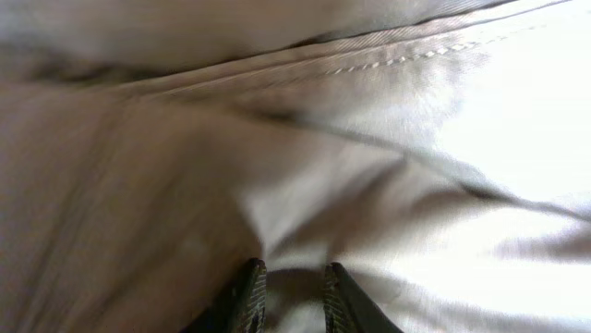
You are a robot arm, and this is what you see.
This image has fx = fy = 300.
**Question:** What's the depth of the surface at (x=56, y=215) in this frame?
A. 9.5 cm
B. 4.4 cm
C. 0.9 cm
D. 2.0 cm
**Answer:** A

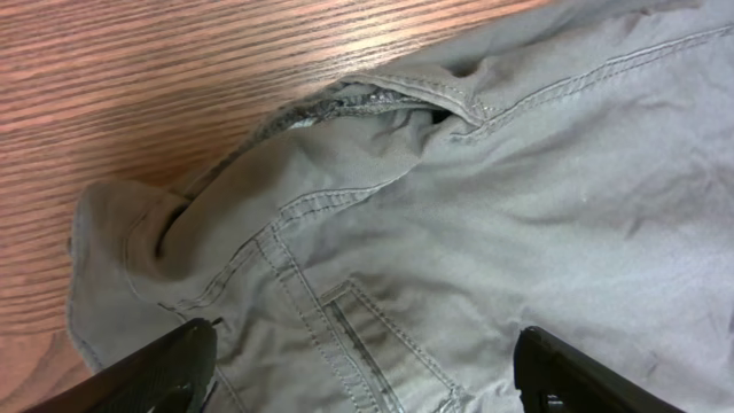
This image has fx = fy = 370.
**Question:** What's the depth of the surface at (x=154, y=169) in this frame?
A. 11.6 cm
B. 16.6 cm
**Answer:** B

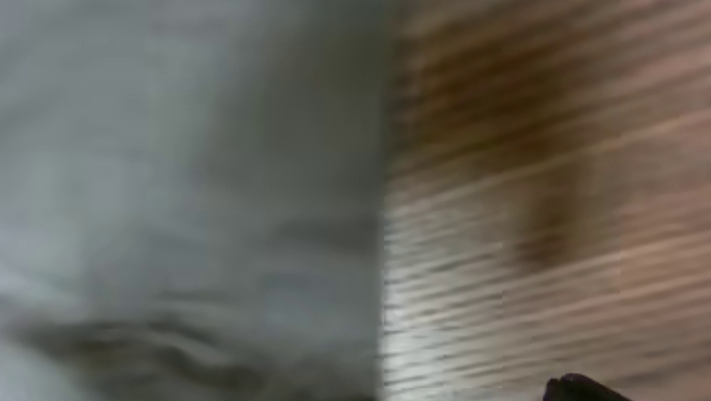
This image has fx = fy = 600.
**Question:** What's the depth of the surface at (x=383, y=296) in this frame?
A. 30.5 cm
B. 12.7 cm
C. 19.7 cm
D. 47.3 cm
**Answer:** B

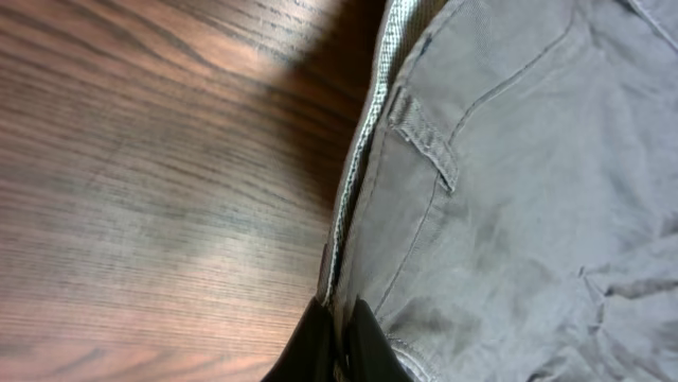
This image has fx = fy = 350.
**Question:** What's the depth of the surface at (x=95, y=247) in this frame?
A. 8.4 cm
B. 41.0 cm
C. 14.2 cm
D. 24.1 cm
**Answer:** C

